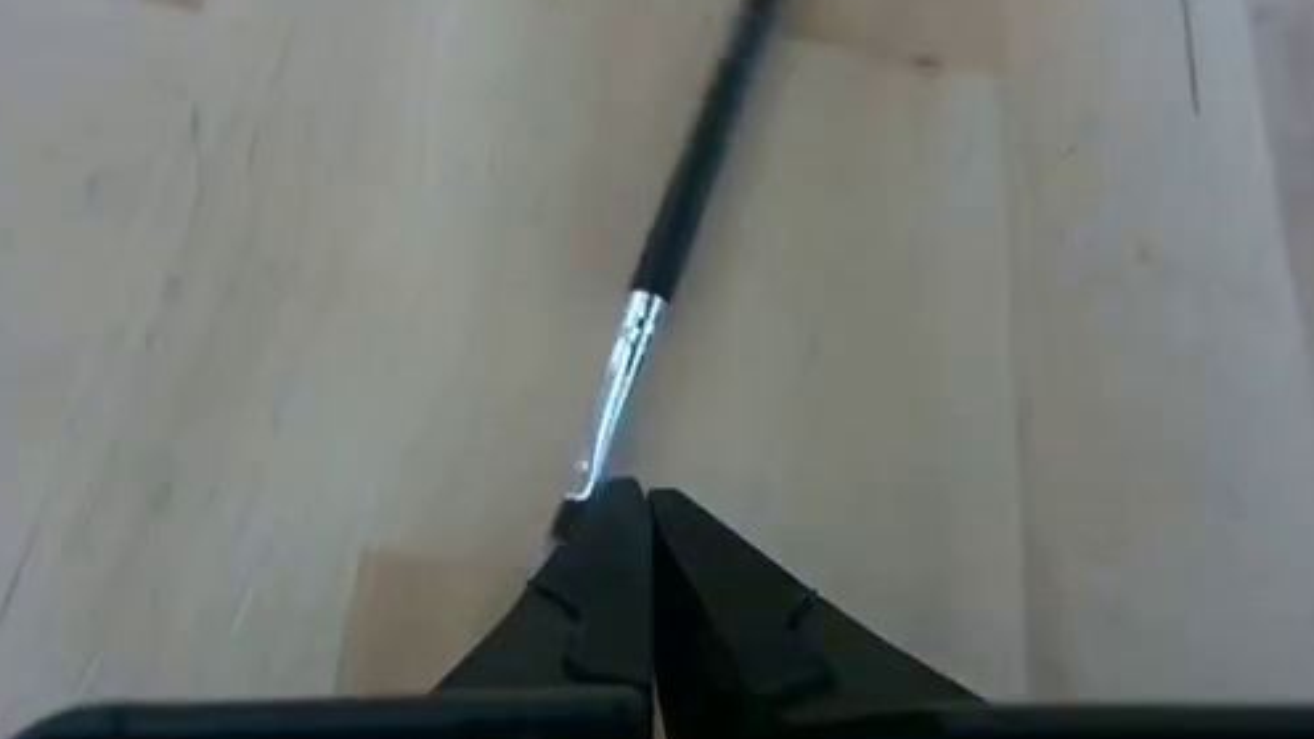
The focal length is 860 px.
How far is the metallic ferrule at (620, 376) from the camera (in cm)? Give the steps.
Physical size ≈ 3.2 cm
Opposite edges: (575, 499), (650, 295)
Size in pixels = √((650 - 575)² + (499 - 295)²) = 217 px
Depth = focal length · physical size / size in pixels = 860 · 3.2 / 217 = 12.7 cm
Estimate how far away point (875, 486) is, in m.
0.124
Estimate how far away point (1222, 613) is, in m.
0.121
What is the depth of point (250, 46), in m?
0.142
